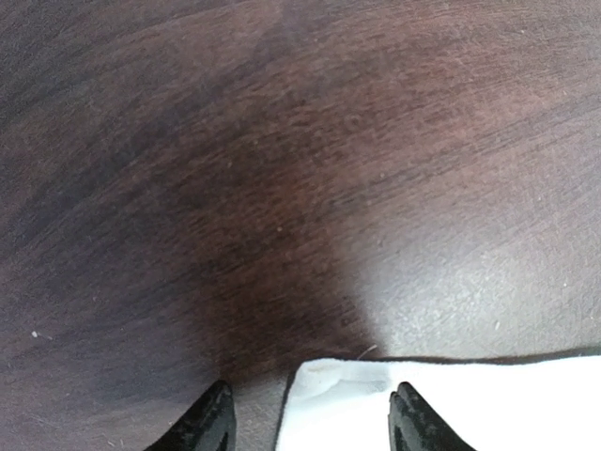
Is the towel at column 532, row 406 sitting left or right of the fingertips? Answer: Right.
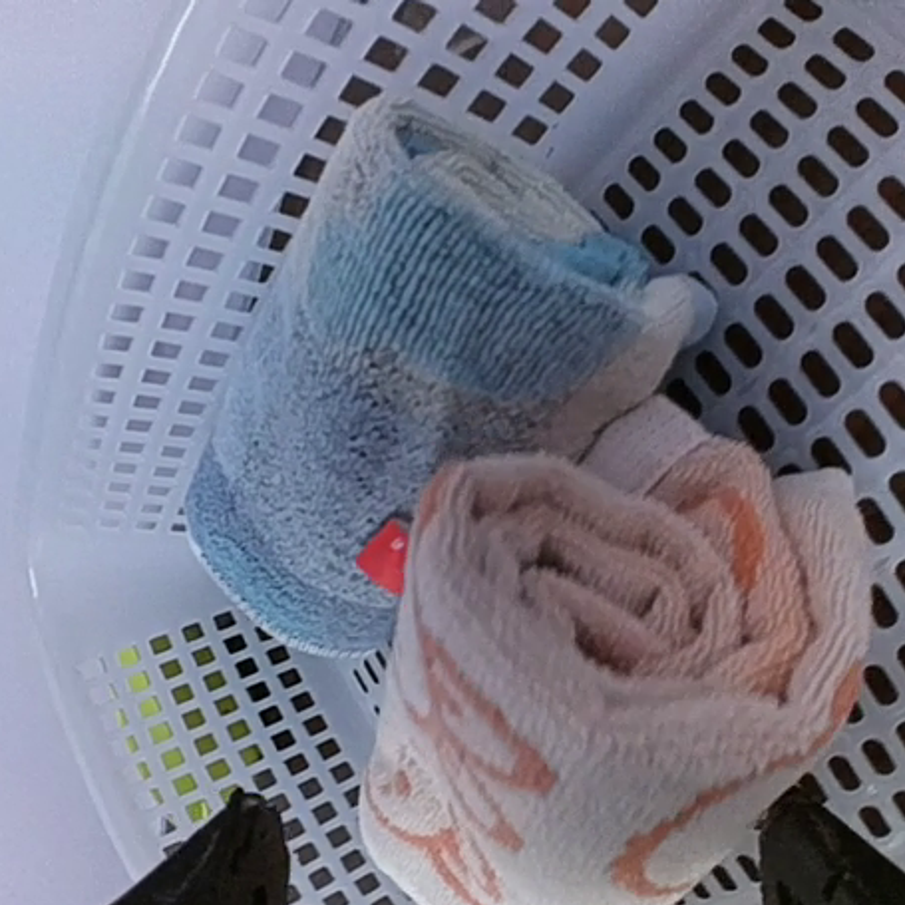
Is the white slotted basket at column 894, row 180 sitting left or right of the fingertips? Answer: Right.
